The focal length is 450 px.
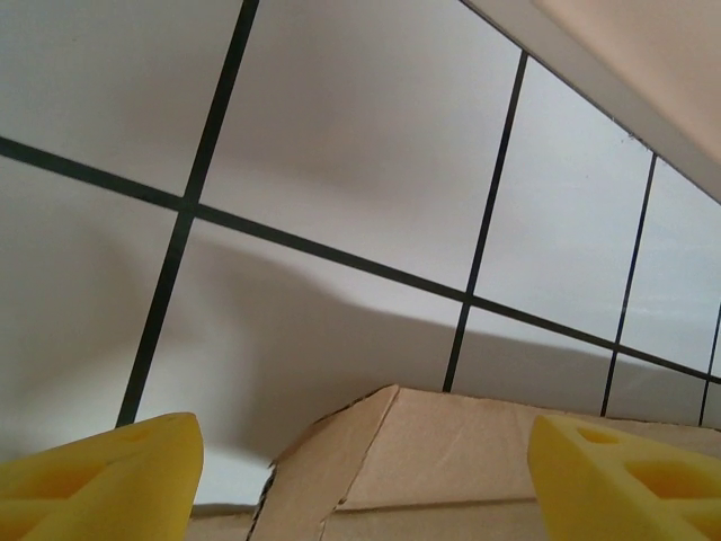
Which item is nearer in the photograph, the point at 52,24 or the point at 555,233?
the point at 52,24

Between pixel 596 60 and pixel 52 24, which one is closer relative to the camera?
pixel 52 24

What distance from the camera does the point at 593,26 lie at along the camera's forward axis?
0.182 m

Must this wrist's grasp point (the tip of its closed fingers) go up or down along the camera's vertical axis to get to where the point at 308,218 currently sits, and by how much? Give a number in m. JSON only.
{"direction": "up", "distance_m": 0.050}

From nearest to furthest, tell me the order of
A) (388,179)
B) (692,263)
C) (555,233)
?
1. (388,179)
2. (555,233)
3. (692,263)

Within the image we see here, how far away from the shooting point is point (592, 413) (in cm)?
20.4

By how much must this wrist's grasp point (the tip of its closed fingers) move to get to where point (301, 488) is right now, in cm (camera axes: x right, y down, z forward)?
(-1.8, 2.8, 3.5)

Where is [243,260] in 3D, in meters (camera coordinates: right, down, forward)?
(-0.031, -0.003, 0.121)

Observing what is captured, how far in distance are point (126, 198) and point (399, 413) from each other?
102 mm

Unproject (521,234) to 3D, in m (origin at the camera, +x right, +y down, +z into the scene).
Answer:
(0.064, -0.015, 0.174)

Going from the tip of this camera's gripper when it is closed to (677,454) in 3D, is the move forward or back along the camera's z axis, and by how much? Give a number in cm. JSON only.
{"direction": "back", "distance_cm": 2.0}

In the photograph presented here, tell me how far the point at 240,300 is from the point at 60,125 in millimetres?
58

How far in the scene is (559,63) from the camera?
0.590 feet

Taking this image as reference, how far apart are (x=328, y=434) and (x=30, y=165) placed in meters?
0.103

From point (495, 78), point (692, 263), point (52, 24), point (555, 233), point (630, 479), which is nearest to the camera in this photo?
point (630, 479)

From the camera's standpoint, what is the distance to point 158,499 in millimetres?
76

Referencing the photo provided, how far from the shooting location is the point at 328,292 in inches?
5.28

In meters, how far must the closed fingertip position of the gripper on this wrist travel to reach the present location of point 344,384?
0.045

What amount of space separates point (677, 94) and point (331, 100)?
0.183 meters

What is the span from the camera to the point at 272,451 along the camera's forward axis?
12.8 cm

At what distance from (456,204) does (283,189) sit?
0.211ft

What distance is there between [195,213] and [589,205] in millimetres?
166

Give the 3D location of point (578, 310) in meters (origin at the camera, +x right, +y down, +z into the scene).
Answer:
(0.097, 0.016, 0.195)

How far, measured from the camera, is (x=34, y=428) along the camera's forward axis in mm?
99

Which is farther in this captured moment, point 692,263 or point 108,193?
point 692,263

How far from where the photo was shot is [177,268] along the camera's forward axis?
0.370 feet

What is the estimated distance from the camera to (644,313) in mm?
222
